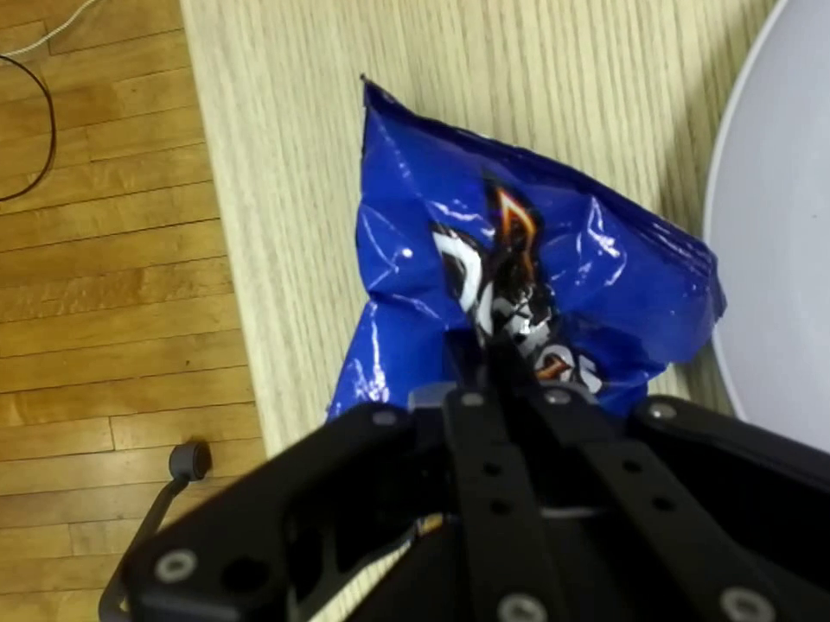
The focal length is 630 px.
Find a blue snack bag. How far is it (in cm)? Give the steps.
Pixel: (510, 251)
Endpoints: (358, 251), (722, 292)
Span in the image = sqrt((722 - 358)^2 + (292 - 251)^2) = 366 px
Physical span ≈ 9.2 cm
Depth = focal length * physical span / span in the image = 630 * 9.2 / 366 = 15.8 cm
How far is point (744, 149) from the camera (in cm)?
19.7
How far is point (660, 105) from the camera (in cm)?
20.6
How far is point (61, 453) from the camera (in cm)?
102.6
